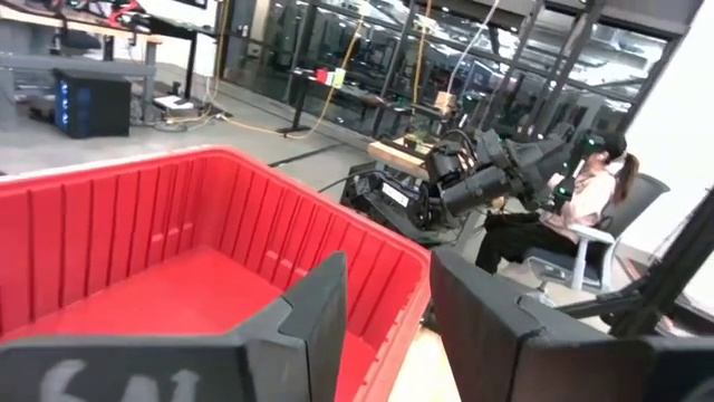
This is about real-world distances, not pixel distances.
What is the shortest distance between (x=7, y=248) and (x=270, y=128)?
4337mm

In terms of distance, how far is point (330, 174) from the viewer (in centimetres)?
384.8

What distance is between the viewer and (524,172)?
1.856 feet

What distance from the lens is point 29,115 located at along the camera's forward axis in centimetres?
294.0

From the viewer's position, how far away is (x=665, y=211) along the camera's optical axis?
3.67 m

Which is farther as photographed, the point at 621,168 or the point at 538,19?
the point at 538,19

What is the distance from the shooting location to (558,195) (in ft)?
6.08

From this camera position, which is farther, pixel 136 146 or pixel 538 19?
pixel 538 19

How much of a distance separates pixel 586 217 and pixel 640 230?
2536mm

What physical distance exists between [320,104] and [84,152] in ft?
9.93

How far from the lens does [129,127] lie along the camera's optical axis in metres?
3.32

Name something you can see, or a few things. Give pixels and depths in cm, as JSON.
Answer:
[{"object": "seated person", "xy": [569, 207], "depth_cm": 188.4}]

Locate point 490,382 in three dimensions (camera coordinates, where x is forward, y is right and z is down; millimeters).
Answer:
(69, 25, 34)

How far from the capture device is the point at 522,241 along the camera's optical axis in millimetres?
2212

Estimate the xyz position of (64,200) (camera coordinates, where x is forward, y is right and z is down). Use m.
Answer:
(0.429, -0.355, -0.005)

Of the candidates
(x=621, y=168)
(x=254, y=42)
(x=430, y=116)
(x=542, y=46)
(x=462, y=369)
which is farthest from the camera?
(x=254, y=42)

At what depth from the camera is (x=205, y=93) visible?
4.73 metres

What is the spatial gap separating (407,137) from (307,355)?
2.26 meters
